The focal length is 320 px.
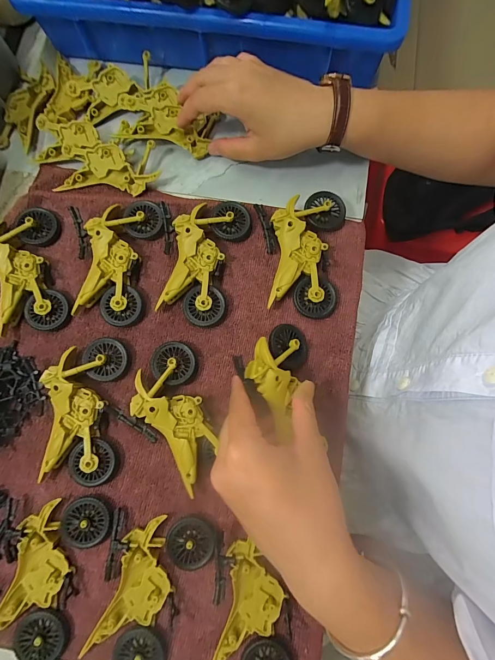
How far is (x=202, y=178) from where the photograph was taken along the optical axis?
12.66 inches

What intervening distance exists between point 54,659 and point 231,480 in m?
0.209

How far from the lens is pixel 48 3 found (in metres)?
0.283

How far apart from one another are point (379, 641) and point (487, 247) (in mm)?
246

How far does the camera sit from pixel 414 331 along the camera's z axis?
0.273 m

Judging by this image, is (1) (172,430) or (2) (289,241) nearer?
(1) (172,430)

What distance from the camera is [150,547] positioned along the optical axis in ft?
0.801

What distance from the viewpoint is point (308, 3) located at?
0.277 m

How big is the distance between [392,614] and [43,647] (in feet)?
0.811

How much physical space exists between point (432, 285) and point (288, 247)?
12.4 cm

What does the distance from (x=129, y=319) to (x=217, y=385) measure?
0.098 metres

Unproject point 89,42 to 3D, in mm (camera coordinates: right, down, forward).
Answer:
(-159, -291, 321)

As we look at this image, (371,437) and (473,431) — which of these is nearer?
(473,431)

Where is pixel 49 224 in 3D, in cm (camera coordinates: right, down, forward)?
(-18.7, -9.9, 29.9)

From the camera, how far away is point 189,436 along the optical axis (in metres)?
0.254

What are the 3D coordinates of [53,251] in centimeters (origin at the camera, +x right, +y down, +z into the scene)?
(-18.4, -7.4, 30.1)

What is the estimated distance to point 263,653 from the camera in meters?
0.231

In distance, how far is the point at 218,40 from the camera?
29.7 centimetres

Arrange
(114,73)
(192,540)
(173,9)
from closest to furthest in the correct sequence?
(192,540) < (173,9) < (114,73)

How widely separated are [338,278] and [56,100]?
1.108 ft

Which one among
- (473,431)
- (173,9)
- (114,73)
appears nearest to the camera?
(473,431)

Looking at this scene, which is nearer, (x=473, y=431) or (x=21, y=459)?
(x=473, y=431)

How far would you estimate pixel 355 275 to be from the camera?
293 millimetres
